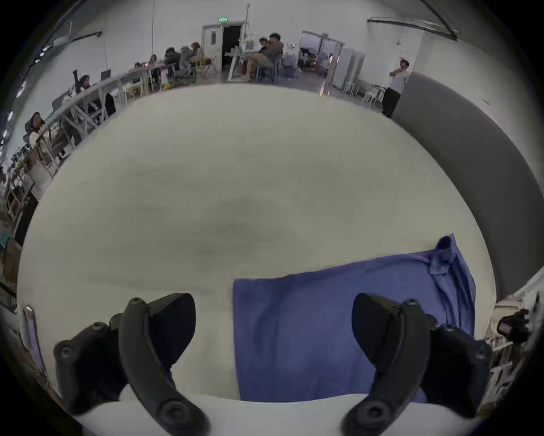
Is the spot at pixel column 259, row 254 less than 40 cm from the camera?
Yes
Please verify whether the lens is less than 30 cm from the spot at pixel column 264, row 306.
Yes
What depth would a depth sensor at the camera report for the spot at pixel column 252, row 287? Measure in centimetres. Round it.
16
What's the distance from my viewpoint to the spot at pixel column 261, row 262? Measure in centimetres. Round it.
19
